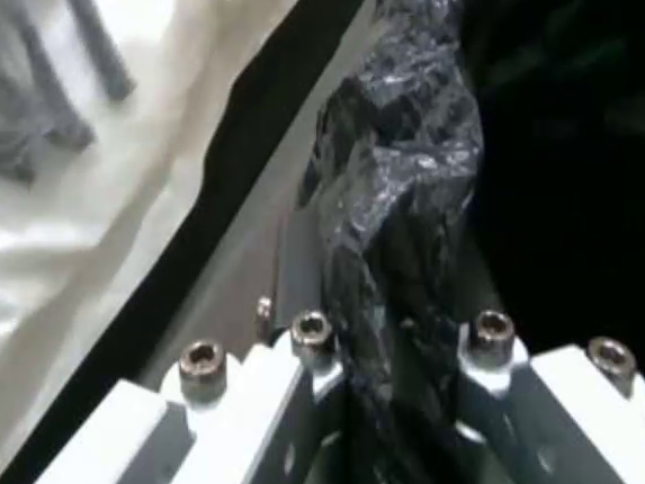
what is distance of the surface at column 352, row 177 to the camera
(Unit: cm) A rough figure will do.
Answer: ~10 centimeters.
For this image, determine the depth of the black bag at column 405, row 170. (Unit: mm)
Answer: ~97 millimeters.
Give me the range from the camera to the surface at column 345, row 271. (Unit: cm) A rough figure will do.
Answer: ~9 centimeters.
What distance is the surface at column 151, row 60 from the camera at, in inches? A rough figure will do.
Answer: ~12 inches.
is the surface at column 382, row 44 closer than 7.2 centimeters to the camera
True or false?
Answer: False.
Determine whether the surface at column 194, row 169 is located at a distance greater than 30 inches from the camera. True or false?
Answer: False.
